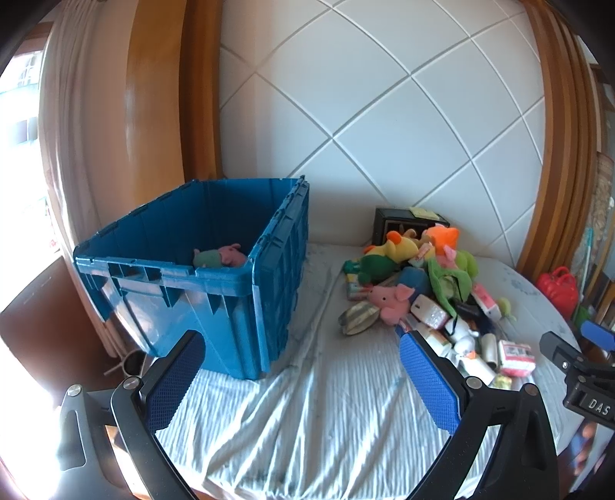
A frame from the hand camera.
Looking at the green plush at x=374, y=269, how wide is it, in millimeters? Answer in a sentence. The real width of the green plush at x=374, y=269 is roughly 81 mm.
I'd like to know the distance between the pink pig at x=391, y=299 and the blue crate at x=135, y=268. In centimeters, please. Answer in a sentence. Taking depth into account, the pink pig at x=391, y=299 and the blue crate at x=135, y=268 are 55.6 cm apart.
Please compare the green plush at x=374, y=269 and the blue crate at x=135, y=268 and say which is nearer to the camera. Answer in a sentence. Looking at the green plush at x=374, y=269 and the blue crate at x=135, y=268, what sits nearer the lens is the blue crate.
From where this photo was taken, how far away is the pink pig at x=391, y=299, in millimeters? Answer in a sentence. The distance from the camera to the pink pig at x=391, y=299 is 567 mm.
